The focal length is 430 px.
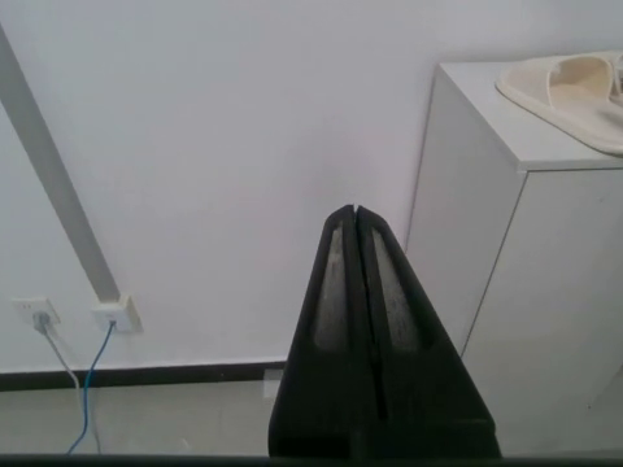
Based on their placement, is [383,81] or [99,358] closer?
[383,81]

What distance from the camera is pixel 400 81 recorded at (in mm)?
506

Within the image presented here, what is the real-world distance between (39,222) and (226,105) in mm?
318

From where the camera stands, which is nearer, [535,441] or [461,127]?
[461,127]

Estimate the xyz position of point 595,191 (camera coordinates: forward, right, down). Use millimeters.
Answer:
(328, 225, -33)

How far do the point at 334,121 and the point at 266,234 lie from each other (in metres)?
0.197

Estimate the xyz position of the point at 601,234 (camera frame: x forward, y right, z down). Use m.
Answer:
(0.358, 0.252, 0.001)

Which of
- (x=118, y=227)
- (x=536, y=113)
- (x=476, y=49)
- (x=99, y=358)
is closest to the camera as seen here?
(x=536, y=113)

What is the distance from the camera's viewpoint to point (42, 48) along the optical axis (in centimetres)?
46.1

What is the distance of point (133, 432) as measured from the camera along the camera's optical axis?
2.538ft

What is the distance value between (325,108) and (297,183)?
0.110m

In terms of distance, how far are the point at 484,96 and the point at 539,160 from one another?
0.123m

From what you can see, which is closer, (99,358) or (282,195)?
(282,195)

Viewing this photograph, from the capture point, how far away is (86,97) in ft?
1.619

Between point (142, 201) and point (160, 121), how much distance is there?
12.3cm

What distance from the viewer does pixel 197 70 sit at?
484 mm

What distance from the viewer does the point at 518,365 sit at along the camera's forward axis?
48.8 centimetres

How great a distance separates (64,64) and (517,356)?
1.987ft

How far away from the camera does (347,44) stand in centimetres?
47.9

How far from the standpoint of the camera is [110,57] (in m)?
0.470

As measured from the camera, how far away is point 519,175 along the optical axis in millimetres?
312

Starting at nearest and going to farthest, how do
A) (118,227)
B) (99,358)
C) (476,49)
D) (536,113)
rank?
(536,113), (476,49), (118,227), (99,358)

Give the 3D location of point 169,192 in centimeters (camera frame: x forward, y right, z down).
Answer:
(57.5, -19.3, -5.5)
